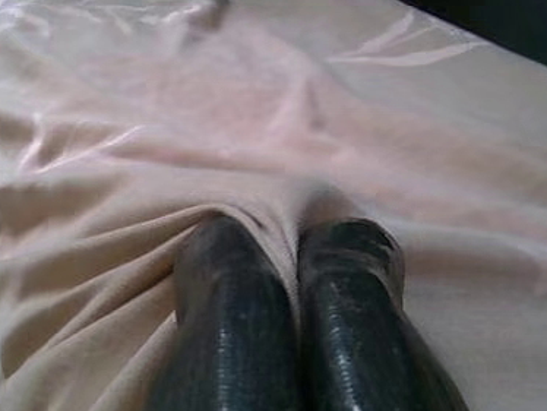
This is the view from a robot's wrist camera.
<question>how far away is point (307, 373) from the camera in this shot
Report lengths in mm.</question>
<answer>64 millimeters.</answer>
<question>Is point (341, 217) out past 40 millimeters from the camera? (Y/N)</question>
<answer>Y.</answer>
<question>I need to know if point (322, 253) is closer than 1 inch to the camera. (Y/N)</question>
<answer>N.</answer>
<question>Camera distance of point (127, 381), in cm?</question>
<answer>8.7 centimeters.</answer>
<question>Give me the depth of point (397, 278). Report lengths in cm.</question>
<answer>8.1 centimeters.</answer>
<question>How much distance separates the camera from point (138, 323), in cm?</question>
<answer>11.0 centimeters.</answer>
